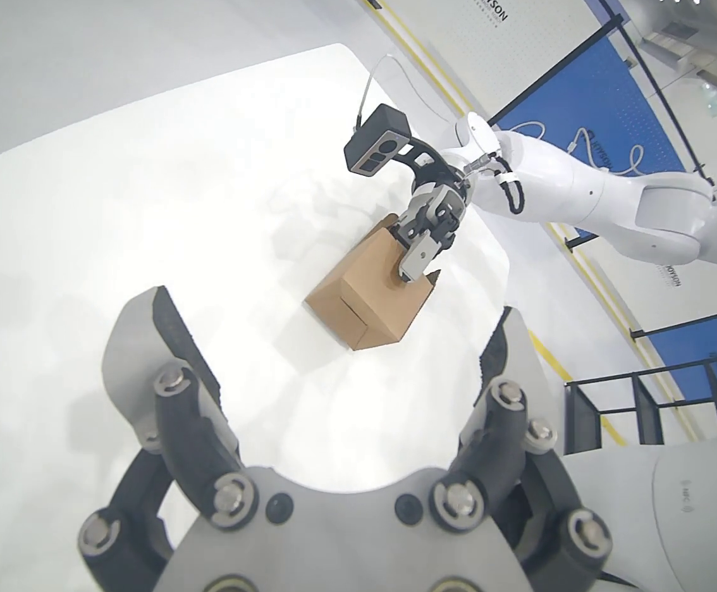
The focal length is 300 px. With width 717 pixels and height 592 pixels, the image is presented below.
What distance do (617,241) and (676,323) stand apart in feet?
11.984

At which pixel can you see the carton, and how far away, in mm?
[366,292], 286 mm

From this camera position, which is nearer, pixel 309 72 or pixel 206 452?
pixel 206 452

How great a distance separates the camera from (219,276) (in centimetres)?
27.7

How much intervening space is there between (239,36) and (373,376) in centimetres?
169.7

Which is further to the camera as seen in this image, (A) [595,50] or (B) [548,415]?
(A) [595,50]

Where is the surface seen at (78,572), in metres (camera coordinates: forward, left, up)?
(0.153, 0.166, -0.165)

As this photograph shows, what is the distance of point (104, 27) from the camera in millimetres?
924

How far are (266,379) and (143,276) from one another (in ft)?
0.444

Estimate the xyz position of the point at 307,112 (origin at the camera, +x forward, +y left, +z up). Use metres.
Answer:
(0.436, 0.075, 0.269)

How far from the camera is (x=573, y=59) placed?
2.015 metres

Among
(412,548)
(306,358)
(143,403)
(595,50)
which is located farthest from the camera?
(595,50)

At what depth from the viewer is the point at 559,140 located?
7.749ft

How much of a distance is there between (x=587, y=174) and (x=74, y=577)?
0.610m

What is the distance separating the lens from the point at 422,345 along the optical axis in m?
0.428

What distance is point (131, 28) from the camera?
3.246 feet

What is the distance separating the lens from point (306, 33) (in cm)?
163.4

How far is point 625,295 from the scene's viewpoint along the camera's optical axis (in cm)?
298.4
